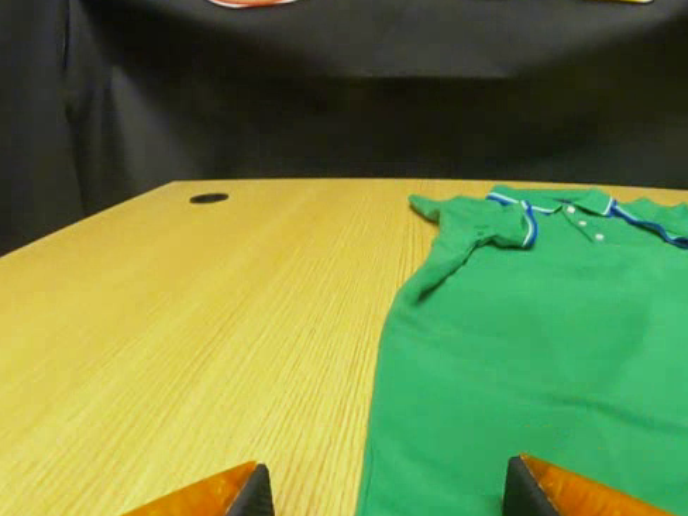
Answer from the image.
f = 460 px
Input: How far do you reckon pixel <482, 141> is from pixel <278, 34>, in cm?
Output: 41.3cm
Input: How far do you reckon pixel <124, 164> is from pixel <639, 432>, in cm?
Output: 94.1cm
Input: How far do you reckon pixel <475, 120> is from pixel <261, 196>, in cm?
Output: 37.6cm
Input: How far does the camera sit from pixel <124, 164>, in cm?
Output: 83.1cm
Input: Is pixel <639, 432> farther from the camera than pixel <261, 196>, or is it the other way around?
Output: pixel <261, 196>
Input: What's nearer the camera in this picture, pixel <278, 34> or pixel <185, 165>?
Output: pixel <278, 34>
